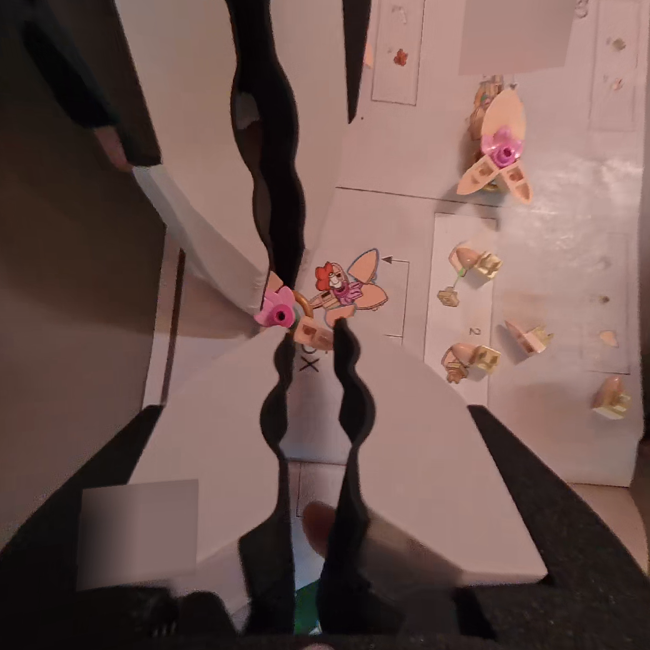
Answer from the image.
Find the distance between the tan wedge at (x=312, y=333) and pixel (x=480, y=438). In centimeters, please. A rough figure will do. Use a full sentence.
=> A string stretched from the tan wedge at (x=312, y=333) to pixel (x=480, y=438) would measure 8 centimeters.
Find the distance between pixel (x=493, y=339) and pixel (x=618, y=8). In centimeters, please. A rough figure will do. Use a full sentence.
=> A string stretched from pixel (x=493, y=339) to pixel (x=618, y=8) would measure 15 centimeters.
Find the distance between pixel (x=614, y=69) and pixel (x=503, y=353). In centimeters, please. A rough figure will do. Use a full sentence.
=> A string stretched from pixel (x=614, y=69) to pixel (x=503, y=353) would measure 12 centimeters.
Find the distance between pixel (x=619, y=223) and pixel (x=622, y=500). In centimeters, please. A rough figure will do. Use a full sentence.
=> A string stretched from pixel (x=619, y=223) to pixel (x=622, y=500) would measure 10 centimeters.
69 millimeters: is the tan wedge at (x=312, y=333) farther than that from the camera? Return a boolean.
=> true
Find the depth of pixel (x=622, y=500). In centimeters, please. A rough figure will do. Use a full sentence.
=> From the viewpoint of this photo, pixel (x=622, y=500) is 16 centimeters away.
